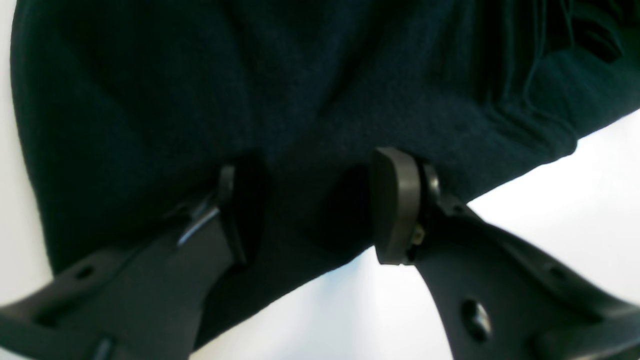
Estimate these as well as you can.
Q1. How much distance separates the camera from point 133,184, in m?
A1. Roughly 0.095 m from the viewpoint.

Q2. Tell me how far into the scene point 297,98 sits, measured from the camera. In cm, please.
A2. Roughly 10.7 cm from the viewpoint.

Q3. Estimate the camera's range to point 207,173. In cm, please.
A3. 10.1 cm from the camera.

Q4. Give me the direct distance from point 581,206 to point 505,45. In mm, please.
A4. Around 101 mm.

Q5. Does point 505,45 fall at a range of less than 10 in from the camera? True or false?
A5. true

